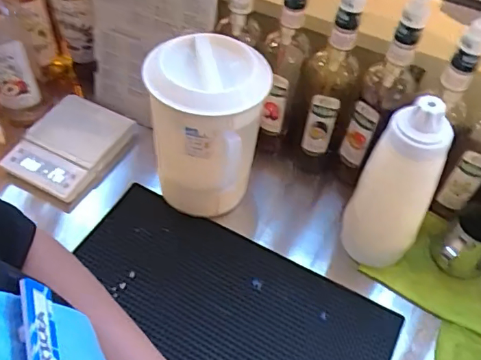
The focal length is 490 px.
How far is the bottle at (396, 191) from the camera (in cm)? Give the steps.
Edges: (434, 96), (362, 264)
Real size ≈ 23.4 cm
Size in pixels = √((434 − 362)² + (264 − 96)²) = 183 px
Depth = focal length × real size / size in pixels = 490 × 23.4 / 183 = 62.7 cm
